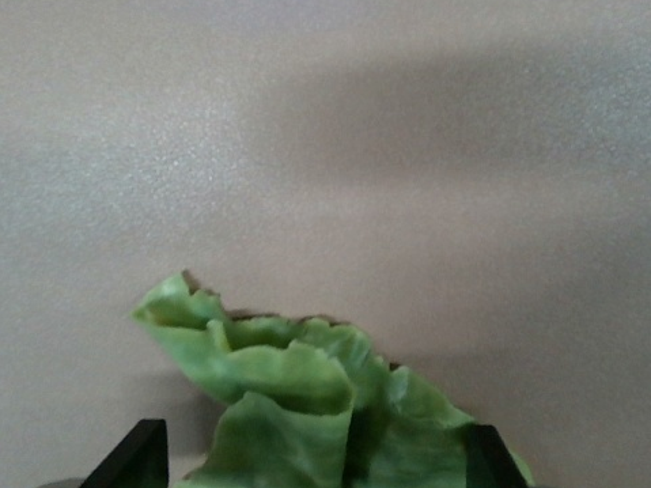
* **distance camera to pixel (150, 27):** 141 mm
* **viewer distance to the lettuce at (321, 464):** 142 mm
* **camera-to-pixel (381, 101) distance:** 139 mm
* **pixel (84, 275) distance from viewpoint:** 155 mm
